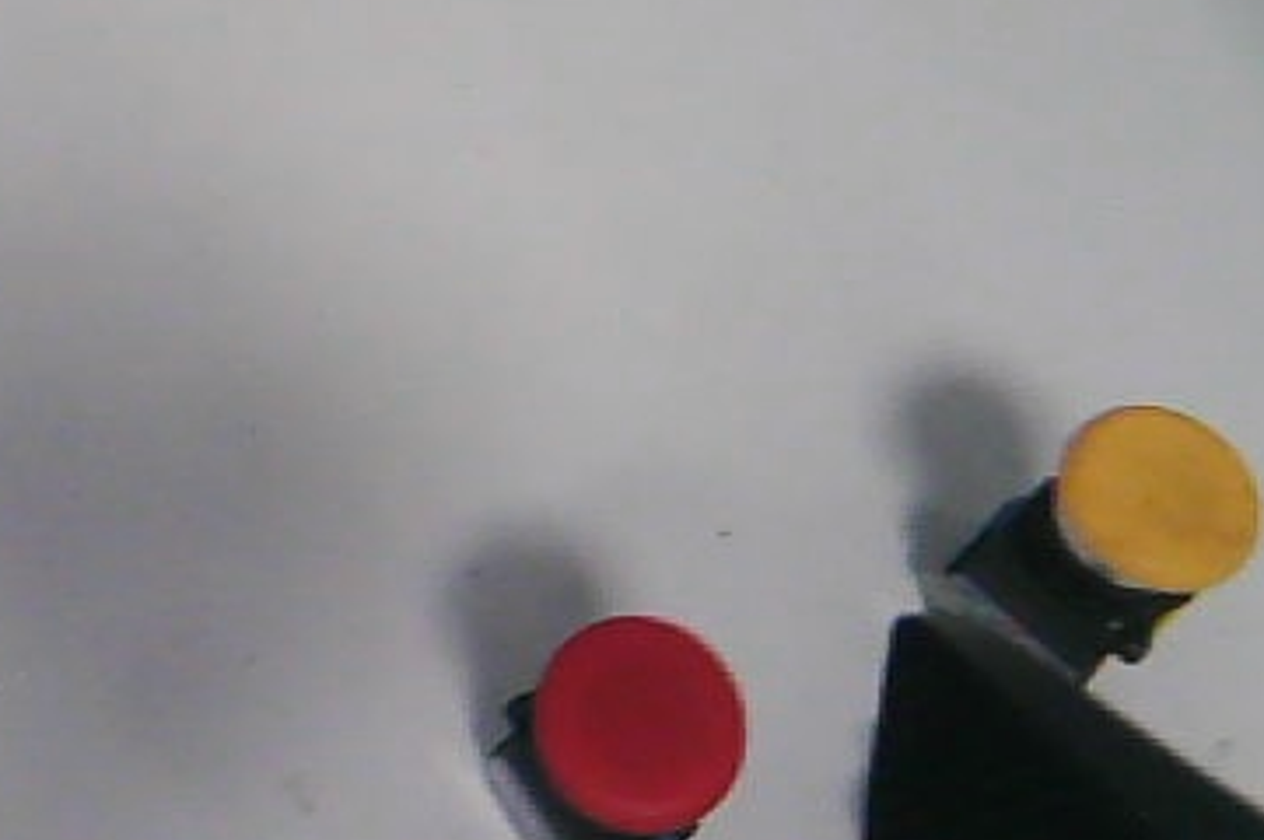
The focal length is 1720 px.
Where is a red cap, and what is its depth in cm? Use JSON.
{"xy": [642, 712], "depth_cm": 29.2}
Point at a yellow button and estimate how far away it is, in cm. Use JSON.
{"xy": [1153, 495], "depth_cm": 33.3}
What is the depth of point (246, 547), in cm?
39.7
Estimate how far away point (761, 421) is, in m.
0.420
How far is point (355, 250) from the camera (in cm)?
43.7
